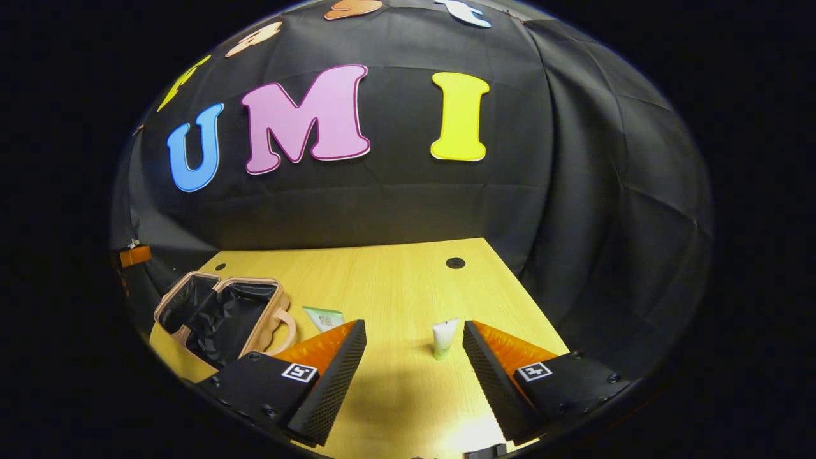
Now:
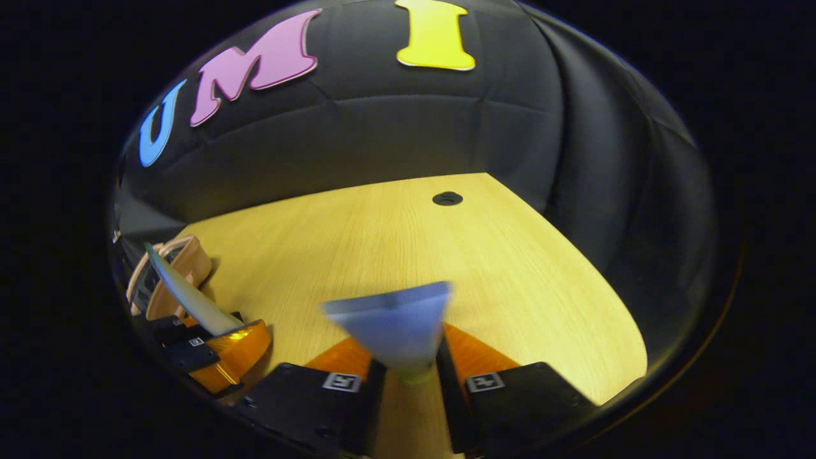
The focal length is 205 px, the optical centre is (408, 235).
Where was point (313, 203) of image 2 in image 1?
[358, 256]
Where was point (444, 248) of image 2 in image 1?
[454, 298]
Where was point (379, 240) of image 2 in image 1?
[416, 291]
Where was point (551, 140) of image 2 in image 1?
[535, 209]
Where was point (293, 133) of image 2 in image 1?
[346, 202]
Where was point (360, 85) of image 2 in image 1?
[401, 173]
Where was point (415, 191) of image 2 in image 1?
[433, 255]
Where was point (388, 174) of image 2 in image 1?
[413, 238]
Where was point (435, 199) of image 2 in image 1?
[447, 262]
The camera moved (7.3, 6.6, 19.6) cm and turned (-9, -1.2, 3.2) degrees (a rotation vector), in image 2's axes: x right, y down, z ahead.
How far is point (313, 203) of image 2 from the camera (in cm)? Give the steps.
In image 1: (358, 256)
Lens distortion: too large to triangulate
Estimated depth ≈ 41.4 cm
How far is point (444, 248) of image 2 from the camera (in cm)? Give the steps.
In image 1: (454, 298)
Lens distortion: too large to triangulate
Estimated depth ≈ 24.7 cm
